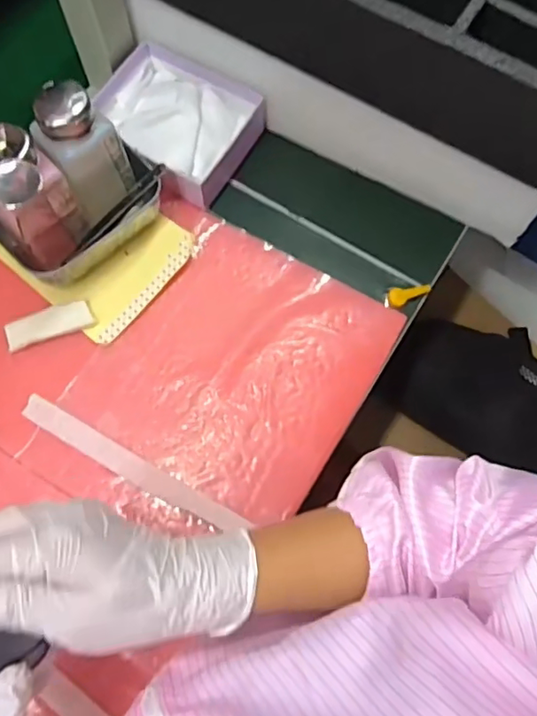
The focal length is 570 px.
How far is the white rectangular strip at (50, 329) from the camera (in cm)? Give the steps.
Opposite edges: (6, 338), (90, 309)
Physical size ≈ 7.5 cm
Size in pixels = √((90 − 6)² + (338 − 309)²) = 89 px
Depth = focal length × physical size ÷ size in pixels = 570 × 7.5 ÷ 89 = 48.0 cm
